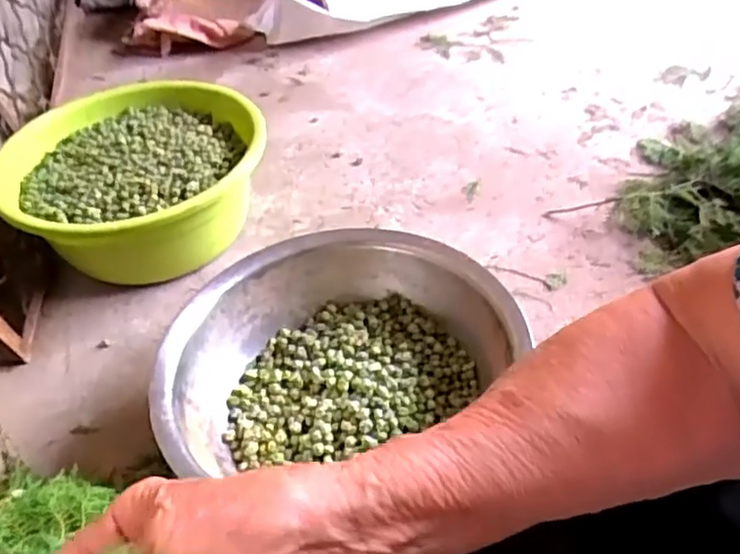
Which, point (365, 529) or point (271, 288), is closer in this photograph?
point (365, 529)

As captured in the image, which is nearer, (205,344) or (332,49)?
(205,344)

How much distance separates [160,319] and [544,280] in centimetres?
60.7

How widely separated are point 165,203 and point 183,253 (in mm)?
97

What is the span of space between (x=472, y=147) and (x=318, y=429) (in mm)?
723

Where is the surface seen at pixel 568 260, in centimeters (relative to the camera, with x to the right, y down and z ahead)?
(31.7, -2.6, 103.0)

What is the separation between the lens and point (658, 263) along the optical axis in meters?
1.022

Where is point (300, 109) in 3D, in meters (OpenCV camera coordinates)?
(-0.155, -0.375, 1.422)

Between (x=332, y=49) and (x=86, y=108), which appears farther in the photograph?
(x=332, y=49)

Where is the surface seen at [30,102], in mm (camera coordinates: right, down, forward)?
(-732, -376, 1350)

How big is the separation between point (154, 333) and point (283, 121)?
0.607m

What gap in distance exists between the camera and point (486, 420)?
0.872ft

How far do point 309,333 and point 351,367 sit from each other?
0.328 ft

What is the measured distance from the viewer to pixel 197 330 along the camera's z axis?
0.820 metres

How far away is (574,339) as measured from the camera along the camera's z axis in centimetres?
29.1

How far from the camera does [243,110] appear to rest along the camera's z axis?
3.610ft

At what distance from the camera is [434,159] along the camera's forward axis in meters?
1.289

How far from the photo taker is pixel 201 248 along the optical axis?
1035 mm

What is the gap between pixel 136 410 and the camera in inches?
34.59

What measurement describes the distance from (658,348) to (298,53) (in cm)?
150.7

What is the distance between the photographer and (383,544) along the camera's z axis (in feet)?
0.766

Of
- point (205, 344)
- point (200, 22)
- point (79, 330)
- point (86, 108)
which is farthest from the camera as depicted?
point (200, 22)

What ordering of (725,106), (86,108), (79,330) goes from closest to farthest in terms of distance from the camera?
1. (79,330)
2. (86,108)
3. (725,106)
